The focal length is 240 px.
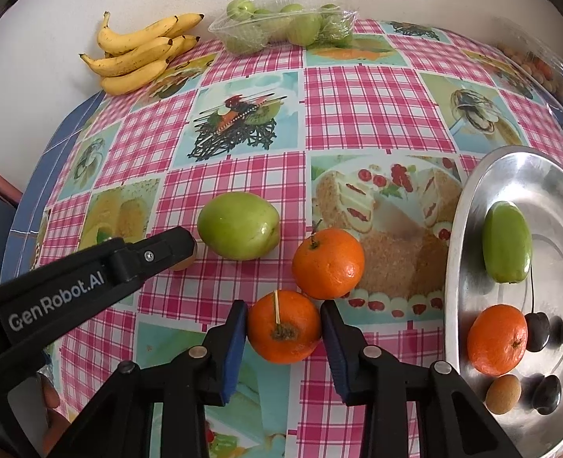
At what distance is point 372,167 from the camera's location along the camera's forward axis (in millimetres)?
156

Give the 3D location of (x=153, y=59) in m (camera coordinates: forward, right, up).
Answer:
(0.275, -0.201, 0.274)

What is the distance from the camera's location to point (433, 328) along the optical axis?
10.9 cm

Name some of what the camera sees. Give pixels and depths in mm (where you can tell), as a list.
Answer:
- orange tangerine (284,327): 98 mm
- small green fruit (506,246)
- clear container (539,64)
- silver tray (558,194)

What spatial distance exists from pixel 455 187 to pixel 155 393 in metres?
0.204

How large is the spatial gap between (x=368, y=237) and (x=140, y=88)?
41.3 cm

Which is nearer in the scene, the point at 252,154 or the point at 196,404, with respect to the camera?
the point at 196,404

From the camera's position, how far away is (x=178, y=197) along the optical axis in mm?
181

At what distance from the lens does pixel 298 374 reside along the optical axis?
116 millimetres

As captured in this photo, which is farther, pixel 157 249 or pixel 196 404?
pixel 157 249

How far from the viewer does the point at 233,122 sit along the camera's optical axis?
0.667ft

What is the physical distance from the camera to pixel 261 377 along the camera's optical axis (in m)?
0.118

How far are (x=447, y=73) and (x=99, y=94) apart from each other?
2.213 feet

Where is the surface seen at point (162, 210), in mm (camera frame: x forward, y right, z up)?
(181, -97, 16)

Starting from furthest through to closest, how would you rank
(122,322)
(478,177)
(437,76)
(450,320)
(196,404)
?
(437,76)
(122,322)
(478,177)
(450,320)
(196,404)

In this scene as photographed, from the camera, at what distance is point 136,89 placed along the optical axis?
30.8 centimetres

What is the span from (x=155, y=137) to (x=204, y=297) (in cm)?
18.7

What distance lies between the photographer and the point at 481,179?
0.105 meters
